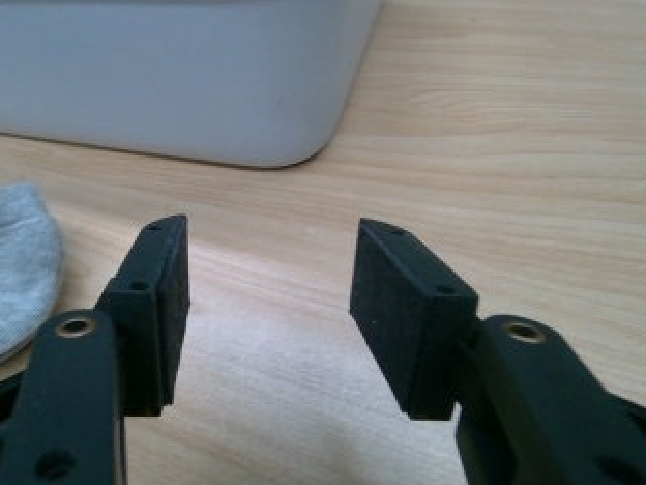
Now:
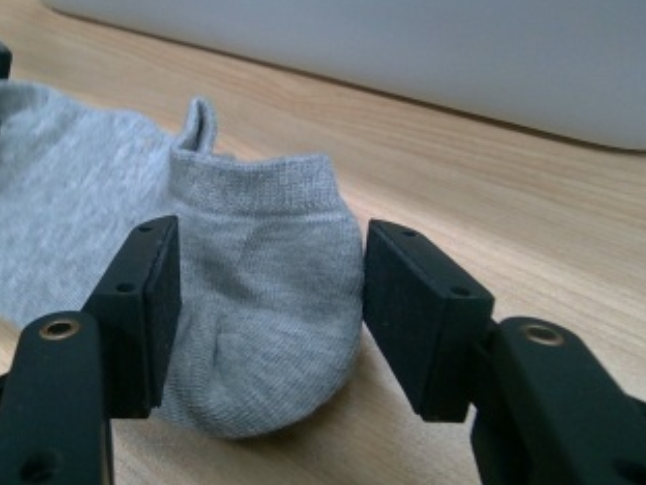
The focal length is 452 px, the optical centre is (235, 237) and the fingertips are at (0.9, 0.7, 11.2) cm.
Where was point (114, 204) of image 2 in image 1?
out of view
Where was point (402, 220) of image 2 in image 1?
[116, 233]
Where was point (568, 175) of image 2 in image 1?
[231, 188]
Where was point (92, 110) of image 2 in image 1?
out of view
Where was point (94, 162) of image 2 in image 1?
out of view
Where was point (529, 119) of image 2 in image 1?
[203, 153]
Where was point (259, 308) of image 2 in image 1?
out of view
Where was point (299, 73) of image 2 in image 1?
[66, 143]
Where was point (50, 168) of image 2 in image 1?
out of view
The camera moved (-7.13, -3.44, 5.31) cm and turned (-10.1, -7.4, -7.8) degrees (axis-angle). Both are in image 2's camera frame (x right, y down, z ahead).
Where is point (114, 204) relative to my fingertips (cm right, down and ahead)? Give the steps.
Same point in image 1: out of view, so can't triangulate
Depth ≈ 13.1 cm
Right of the camera = (x - centre x) * depth / focal length = (114 - 235) * 13.1 / 452 = -3.5 cm
Down from the camera = (y - centre y) * depth / focal length = (204 - 237) * 13.1 / 452 = -1.0 cm
From the fingertips = (right, down, depth) - fingertips = (-3.5, -1.0, 13.1) - (0.9, 0.7, 11.2) = (-4.4, -1.7, 1.9) cm
Between the fingers? no
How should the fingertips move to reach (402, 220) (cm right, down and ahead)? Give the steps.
Same point in image 1: (116, 233)
Lens distortion: small
Corrected for the turn = (116, 233) rotated by (10.1, 7.4, 7.8) degrees = (182, 141)
Disparity in x = 182 - 402 = -220 px
Pixels from centre = 182 - 235 = -53 px
Depth = (focal length * move right - pixels from centre * move ahead) / disparity = (452 * (-7.13) - (-53) * 5.31) / (-220) = (-3222.76 - (-281.43)) / (-220) = -2941.33 / (-220) = 13.4 cm
Right of the camera = (x - centre x) * depth / focal length = (402 - 235) * 13.4 / 452 = 5.0 cm
Down from the camera = (y - centre y) * depth / focal length = (220 - 237) * 13.4 / 452 = -0.5 cm
From the fingertips = (right, down, depth) - fingertips = (5.0, -0.5, 13.4) - (0.9, 0.7, 11.2) = (4.1, -1.2, 2.2) cm
Between the fingers? no
